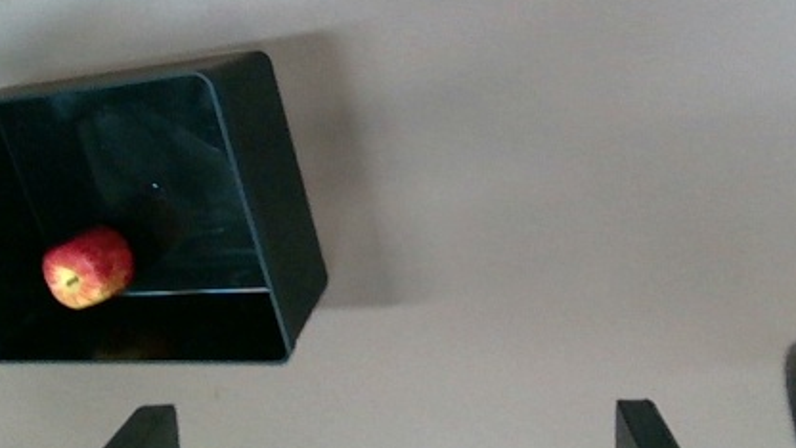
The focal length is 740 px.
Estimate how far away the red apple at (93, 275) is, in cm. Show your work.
Real size ≈ 6.4 cm
Edge pixels: (74, 237), (105, 299)
Size in pixels = √((105 - 74)² + (299 - 237)²) = 69 px
Distance = focal length · real size / size in pixels = 740 · 6.4 / 69 = 68.6 cm
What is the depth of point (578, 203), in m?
0.59
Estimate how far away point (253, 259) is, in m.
0.68
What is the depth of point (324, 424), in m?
0.74
